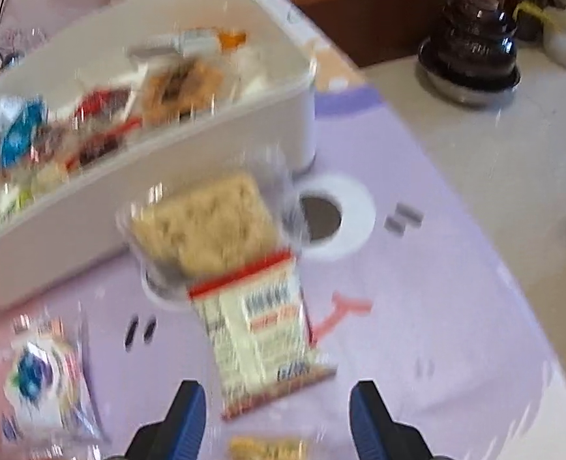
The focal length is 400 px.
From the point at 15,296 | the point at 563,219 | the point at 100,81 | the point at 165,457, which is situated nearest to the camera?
the point at 165,457

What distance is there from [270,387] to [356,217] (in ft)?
0.40

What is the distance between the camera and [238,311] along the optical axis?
221 mm

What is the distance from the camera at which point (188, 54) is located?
0.30m

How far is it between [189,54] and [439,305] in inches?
10.64

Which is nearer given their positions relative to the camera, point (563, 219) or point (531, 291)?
point (531, 291)

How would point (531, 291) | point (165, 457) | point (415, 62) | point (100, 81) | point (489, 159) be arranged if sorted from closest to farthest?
point (165, 457) → point (100, 81) → point (531, 291) → point (489, 159) → point (415, 62)

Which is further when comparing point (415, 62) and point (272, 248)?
point (415, 62)

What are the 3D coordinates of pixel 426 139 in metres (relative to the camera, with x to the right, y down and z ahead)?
(0.425, -0.282, 1.124)

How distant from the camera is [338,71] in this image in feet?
1.10

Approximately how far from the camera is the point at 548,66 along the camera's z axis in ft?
4.10

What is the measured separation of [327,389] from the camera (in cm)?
20.5

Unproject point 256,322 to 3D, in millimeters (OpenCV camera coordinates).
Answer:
(-15, 51, 216)

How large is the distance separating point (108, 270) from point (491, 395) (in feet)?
0.87

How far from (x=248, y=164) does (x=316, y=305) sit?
93mm

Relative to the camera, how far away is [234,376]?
0.665ft

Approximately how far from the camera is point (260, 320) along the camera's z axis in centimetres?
21.6

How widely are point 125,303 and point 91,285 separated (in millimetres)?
37

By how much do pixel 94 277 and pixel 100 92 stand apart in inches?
5.88

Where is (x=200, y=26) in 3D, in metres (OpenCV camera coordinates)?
(-0.085, -0.219, 0.379)

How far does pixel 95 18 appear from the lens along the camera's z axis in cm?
32.8

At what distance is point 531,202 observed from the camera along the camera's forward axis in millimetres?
968

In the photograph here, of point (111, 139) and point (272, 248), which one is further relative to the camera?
point (111, 139)
